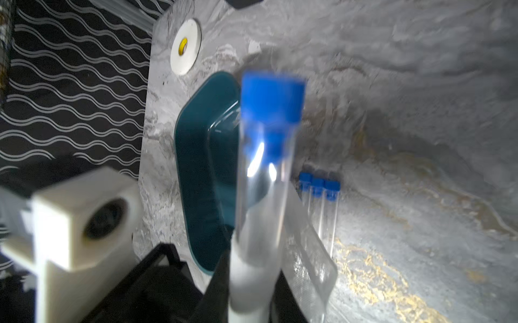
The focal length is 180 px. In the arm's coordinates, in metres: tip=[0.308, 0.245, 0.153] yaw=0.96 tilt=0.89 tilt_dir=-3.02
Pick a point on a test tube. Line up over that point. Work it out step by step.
Test tube: at (331, 185)
Spot straight below the gripper: (332, 222)
Offset right in the image ≈ 0.005 m
Offset up in the image ≈ 0.039 m
Image right, in the arm's axes = (cos(yaw), sin(yaw)) = (cos(0.96), sin(0.96)) = (0.574, 0.819)
Image up, in the arm's axes = (-sin(yaw), cos(yaw)) = (-0.819, 0.574)
Move = offset right × image right + offset up × image up = 0.005 × (0.574, 0.819) + 0.039 × (-0.819, 0.574) = (-0.029, 0.026) m
Goal = tip + move = (0.308, 0.245) + (-0.029, 0.026) = (0.279, 0.271) m
Length of the move = √((-0.029)² + 0.026²) = 0.039 m
Lined up to begin with (within 0.02 m)? 0.039 ≥ 0.02, so no
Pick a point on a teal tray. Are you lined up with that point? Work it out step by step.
Teal tray: at (205, 129)
Spot straight below the gripper: (332, 222)
Offset right in the image ≈ -0.222 m
Offset up in the image ≈ 0.139 m
Image right, in the arm's axes = (cos(yaw), sin(yaw)) = (cos(0.96), sin(0.96)) = (0.574, 0.819)
Image up, in the arm's axes = (-sin(yaw), cos(yaw)) = (-0.819, 0.574)
Move = offset right × image right + offset up × image up = -0.222 × (0.574, 0.819) + 0.139 × (-0.819, 0.574) = (-0.241, -0.102) m
Goal = tip + move = (0.308, 0.245) + (-0.241, -0.102) = (0.067, 0.143) m
Length of the move = √((-0.241)² + (-0.102)²) = 0.262 m
Lined up (within 0.02 m)? 0.262 ≥ 0.02, so no
